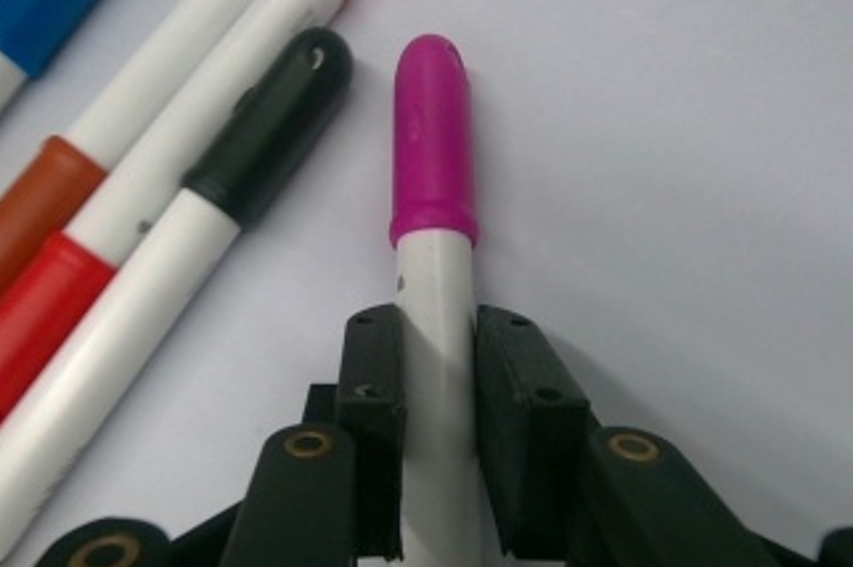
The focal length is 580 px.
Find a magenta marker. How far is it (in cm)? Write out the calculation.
Location: (435, 221)
Endpoints: (404, 331), (473, 331)
Span in the image = 473 - 404 = 69 px
True span ~ 1.1 cm
Depth = focal length * true span / span in the image = 580 * 1.1 / 69 = 9.2 cm
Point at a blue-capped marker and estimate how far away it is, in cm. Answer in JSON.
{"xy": [22, 25], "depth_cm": 13.9}
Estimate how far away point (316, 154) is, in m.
0.132
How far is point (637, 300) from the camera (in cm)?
11.4
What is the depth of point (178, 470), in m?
0.117
